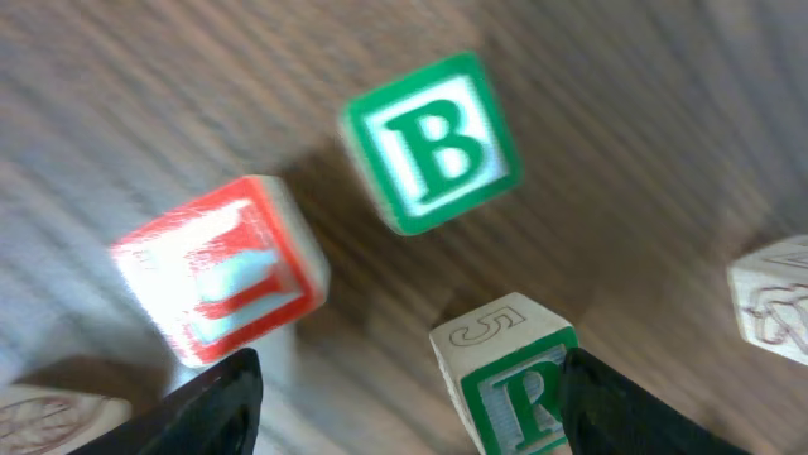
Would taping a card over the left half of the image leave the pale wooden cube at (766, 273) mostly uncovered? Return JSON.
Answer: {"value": "yes"}
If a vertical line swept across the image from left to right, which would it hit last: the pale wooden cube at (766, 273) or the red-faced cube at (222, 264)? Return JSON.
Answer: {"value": "the pale wooden cube"}
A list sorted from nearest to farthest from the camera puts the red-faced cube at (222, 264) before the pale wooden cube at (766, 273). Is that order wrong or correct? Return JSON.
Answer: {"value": "correct"}
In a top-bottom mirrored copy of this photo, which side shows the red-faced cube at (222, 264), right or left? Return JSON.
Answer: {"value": "left"}
